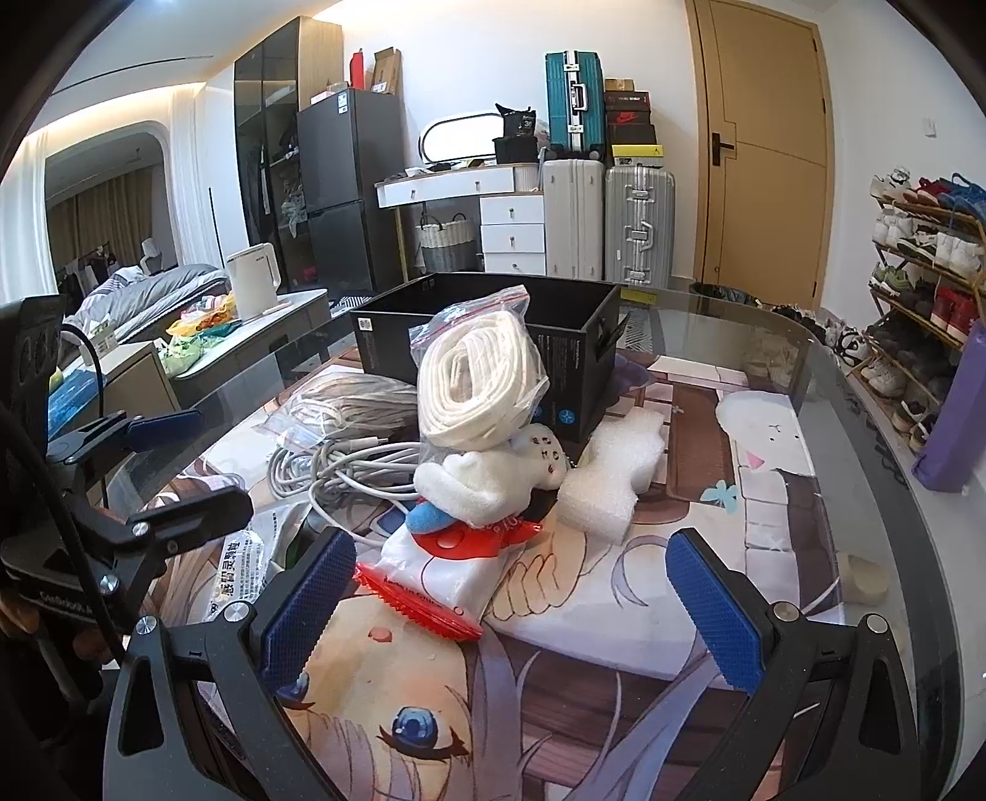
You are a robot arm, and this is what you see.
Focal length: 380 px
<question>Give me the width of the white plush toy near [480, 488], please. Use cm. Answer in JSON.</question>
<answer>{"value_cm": 2.7}</answer>
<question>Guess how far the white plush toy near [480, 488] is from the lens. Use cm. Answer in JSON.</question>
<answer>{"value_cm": 14.3}</answer>
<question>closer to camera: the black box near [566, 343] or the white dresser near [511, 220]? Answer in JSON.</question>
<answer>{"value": "black box"}</answer>
